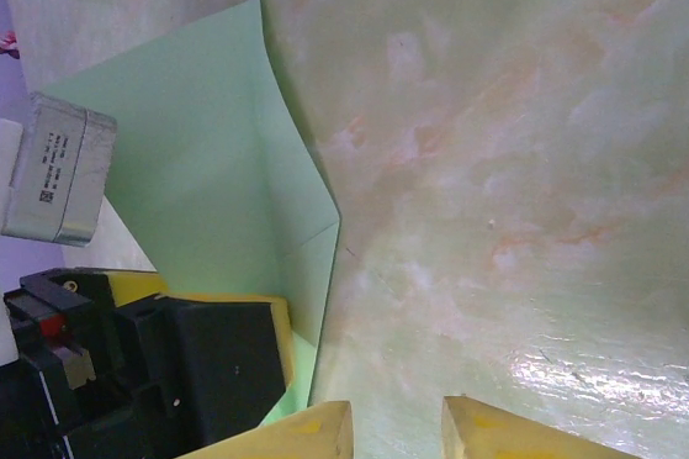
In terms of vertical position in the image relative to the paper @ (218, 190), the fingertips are further down.
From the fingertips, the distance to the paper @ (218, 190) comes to 14.8 cm.
